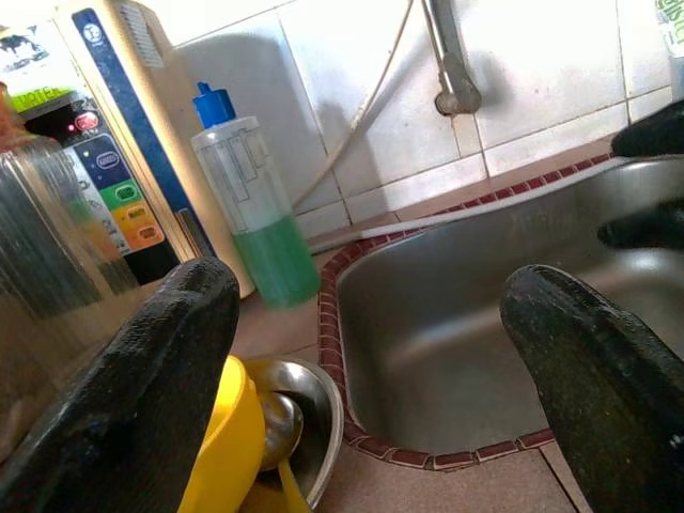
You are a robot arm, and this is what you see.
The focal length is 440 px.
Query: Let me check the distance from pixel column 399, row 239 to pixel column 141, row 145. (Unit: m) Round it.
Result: Close to 0.28 m.
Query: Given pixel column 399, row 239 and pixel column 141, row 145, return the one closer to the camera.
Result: Pixel column 141, row 145 is closer.
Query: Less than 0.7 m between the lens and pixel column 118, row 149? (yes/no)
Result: yes
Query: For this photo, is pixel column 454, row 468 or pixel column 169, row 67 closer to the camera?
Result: Pixel column 454, row 468.
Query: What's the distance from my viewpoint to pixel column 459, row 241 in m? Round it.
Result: Roughly 0.49 m from the viewpoint.
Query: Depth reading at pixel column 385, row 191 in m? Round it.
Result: Estimated at 0.56 m.
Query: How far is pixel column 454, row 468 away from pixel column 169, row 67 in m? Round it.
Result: About 0.39 m, straight-line.
